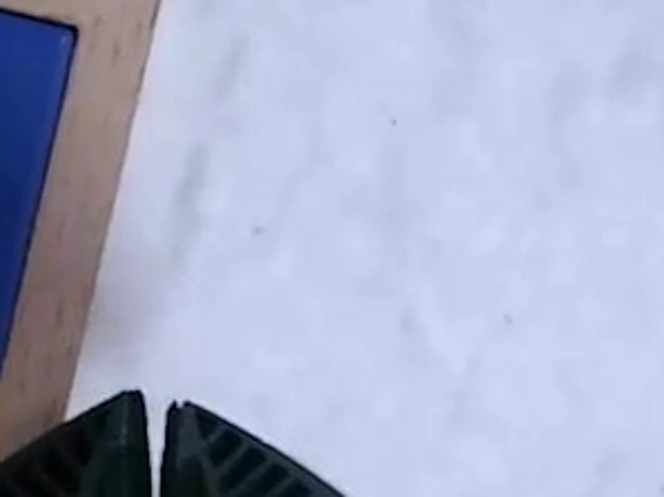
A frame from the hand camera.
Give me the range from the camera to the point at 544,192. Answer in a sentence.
That's 14.5 cm.

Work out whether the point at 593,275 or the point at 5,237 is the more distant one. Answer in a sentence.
The farther one is the point at 593,275.

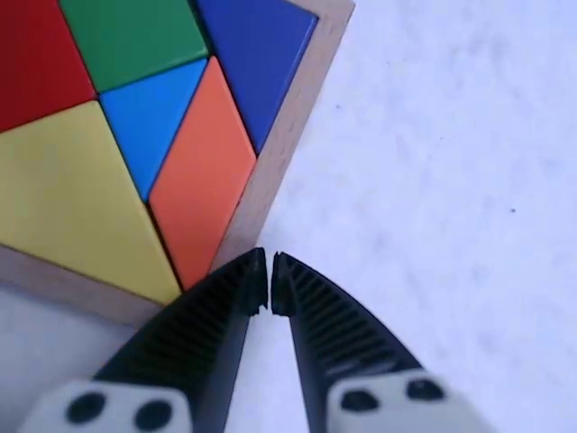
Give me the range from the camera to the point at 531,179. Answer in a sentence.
That's 13.9 cm.

